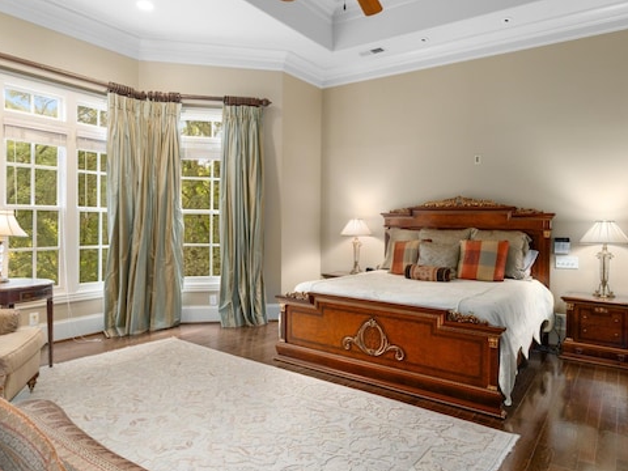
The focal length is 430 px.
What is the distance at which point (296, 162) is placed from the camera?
566 centimetres

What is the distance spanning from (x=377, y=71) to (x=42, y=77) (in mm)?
3694

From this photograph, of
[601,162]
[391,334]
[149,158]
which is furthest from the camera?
[149,158]

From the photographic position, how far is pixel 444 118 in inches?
198

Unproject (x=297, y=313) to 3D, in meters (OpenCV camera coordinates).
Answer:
(-0.14, 0.69, 3.87)

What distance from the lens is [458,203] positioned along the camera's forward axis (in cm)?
482

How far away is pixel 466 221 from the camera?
15.6 feet

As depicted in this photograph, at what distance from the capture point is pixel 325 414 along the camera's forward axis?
2.84 metres

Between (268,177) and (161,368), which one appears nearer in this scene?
(161,368)

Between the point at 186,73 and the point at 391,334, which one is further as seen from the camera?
the point at 186,73

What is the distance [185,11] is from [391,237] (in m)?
3.28

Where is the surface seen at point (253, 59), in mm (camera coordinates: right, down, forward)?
(-731, -2135, 5259)

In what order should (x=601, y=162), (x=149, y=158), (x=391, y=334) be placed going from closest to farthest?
(x=391, y=334) → (x=601, y=162) → (x=149, y=158)

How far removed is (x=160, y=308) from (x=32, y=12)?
10.4 feet

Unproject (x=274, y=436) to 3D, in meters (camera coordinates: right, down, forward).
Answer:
(-0.23, 1.17, 2.55)

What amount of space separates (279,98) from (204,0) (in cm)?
156

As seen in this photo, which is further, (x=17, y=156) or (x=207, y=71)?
(x=207, y=71)

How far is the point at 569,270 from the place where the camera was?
13.9 ft

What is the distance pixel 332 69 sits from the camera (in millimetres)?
5750

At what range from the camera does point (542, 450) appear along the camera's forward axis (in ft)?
7.81

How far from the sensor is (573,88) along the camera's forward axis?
13.9 ft

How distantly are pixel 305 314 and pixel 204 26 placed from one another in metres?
3.20

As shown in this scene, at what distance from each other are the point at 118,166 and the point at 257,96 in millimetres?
1833
